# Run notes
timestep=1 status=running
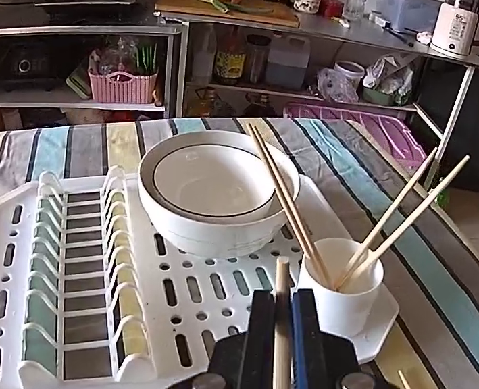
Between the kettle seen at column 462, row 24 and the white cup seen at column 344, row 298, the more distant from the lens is the kettle.
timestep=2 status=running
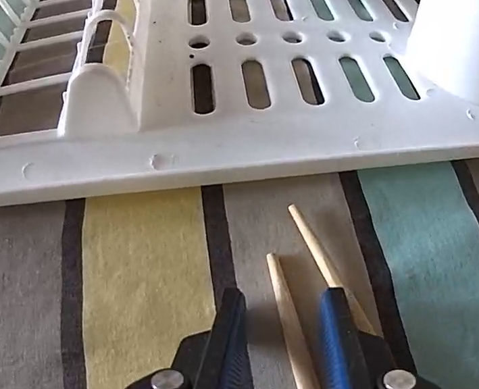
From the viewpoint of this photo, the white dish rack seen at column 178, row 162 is 14.2 centimetres away.
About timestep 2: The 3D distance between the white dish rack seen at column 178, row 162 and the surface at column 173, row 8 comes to 10.9 centimetres.
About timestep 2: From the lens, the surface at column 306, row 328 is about 12.3 centimetres away.
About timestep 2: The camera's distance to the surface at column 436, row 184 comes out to 15.3 centimetres.
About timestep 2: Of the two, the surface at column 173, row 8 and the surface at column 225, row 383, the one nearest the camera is the surface at column 225, row 383.
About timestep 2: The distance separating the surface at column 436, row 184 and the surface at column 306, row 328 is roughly 7.9 centimetres.
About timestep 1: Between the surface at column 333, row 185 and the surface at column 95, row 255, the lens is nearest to the surface at column 95, row 255.
